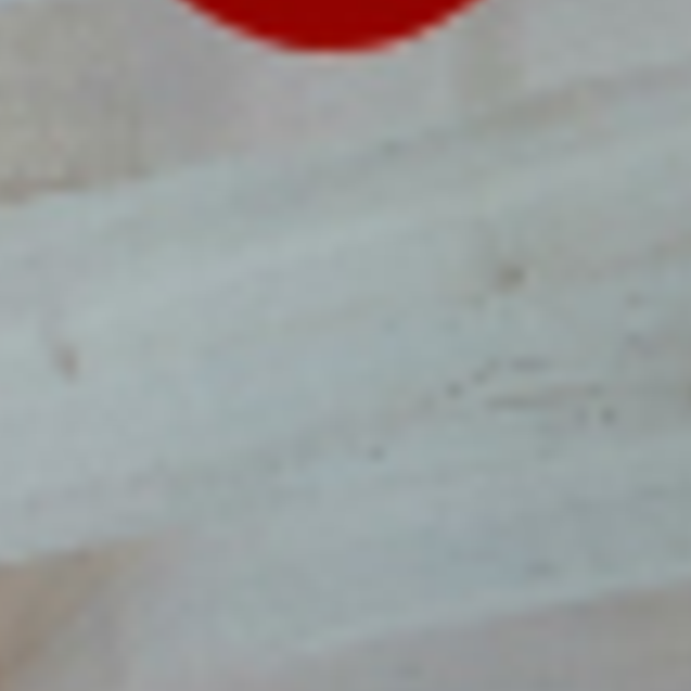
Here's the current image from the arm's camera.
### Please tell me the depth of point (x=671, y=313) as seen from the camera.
38.0 cm.

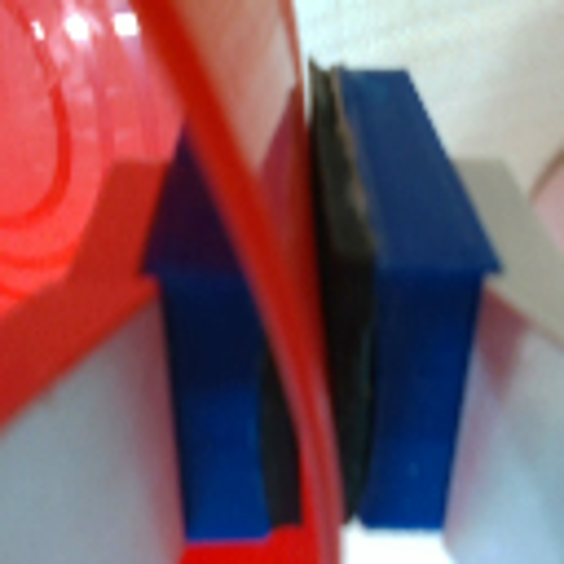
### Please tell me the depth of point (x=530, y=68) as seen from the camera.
18.4 cm.

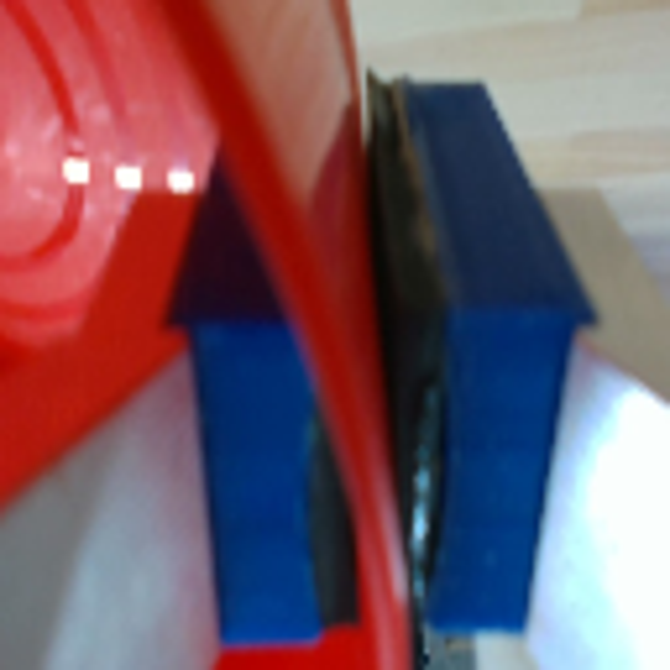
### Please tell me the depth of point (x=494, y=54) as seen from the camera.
43.3 cm.

